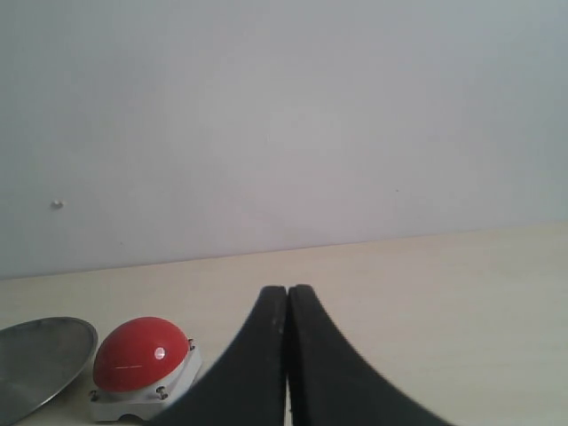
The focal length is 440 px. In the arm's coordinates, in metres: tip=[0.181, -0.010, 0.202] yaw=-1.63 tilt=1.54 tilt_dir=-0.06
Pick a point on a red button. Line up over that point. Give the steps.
Red button: pixel (145, 350)
Where the gripper would land: below the picture
Error right in the picture ~ -0.155 m
Error up in the picture ~ 0.229 m
Picture right, in the arm's axes = (cos(yaw), sin(yaw)) = (cos(-1.63), sin(-1.63)) = (-0.059, -0.998)
Picture up, in the arm's axes = (-sin(yaw), cos(yaw)) = (0.998, -0.059)
Move = error right * picture right + error up * picture up = -0.155 * (-0.059, -0.998) + 0.229 * (0.998, -0.059) = (0.238, 0.141) m
New position = tip + move = (0.181, -0.010) + (0.238, 0.141) = (0.419, 0.131) m
Distance to move = sqrt(0.238**2 + 0.141**2) = 0.277 m
Lined up before the move (within 0.02 m)? 0.277 >= 0.02, so no
